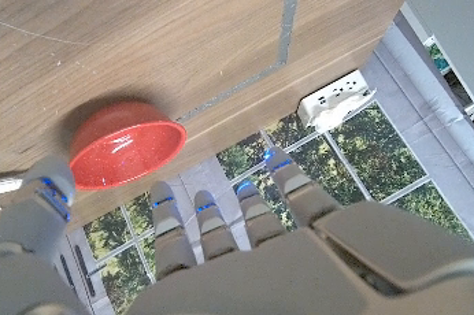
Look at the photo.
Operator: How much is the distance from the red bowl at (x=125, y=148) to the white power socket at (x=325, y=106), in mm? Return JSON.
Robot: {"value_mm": 434}
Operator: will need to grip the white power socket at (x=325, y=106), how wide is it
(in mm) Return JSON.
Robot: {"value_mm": 73}
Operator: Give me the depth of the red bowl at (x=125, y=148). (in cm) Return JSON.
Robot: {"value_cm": 45.5}
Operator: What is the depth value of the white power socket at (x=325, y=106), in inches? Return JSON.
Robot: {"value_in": 25.8}
